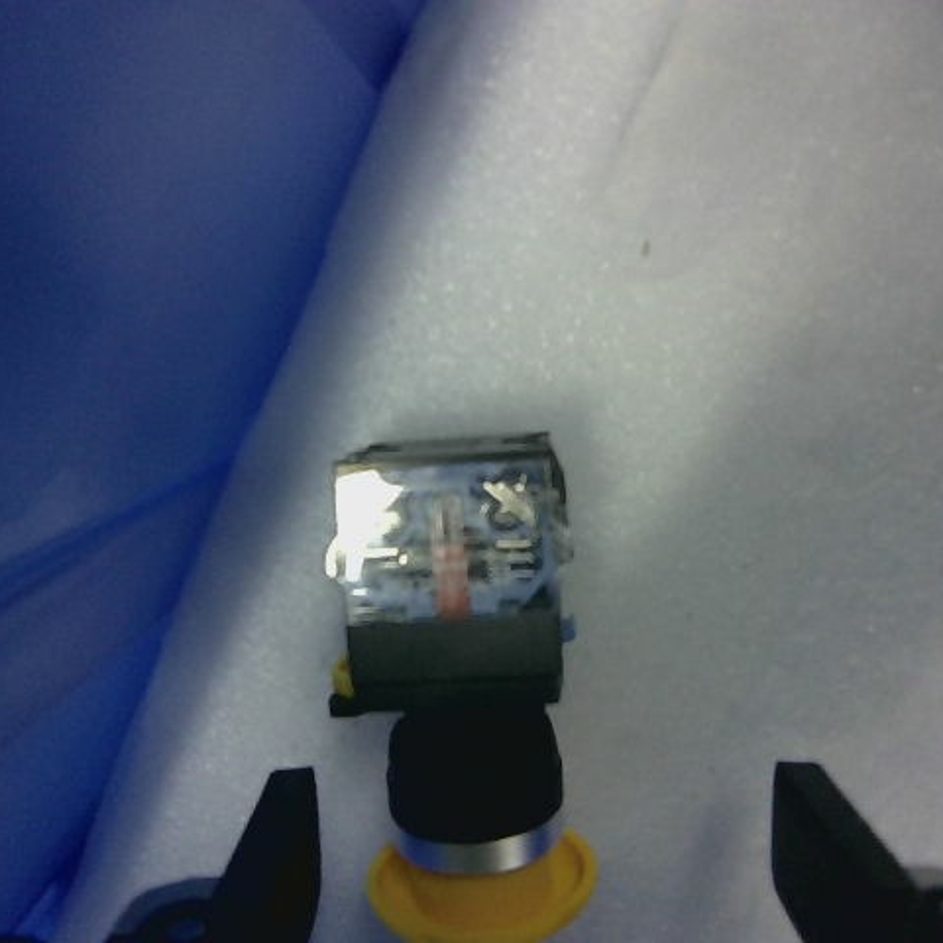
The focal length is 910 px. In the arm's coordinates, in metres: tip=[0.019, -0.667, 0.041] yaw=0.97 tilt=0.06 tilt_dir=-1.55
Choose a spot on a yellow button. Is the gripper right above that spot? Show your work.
Yellow button: at (488, 900)
Spot straight below the gripper: (539, 801)
Offset right in the image ≈ -0.009 m
Offset up in the image ≈ -0.008 m
Image right, in the arm's axes = (cos(yaw), sin(yaw)) = (cos(0.97), sin(0.97)) = (0.565, 0.825)
Image up, in the arm's axes = (-sin(yaw), cos(yaw)) = (-0.825, 0.565)
Move = offset right × image right + offset up × image up = -0.009 × (0.565, 0.825) + (-0.008) × (-0.825, 0.565) = (0.002, -0.012) m
New position = tip + move = (0.019, -0.667) + (0.002, -0.012) = (0.021, -0.679) m
Distance to move = √(0.002² + (-0.012)²) = 0.012 m
Lined up (within 0.02 m)? 0.012 < 0.02, so yes
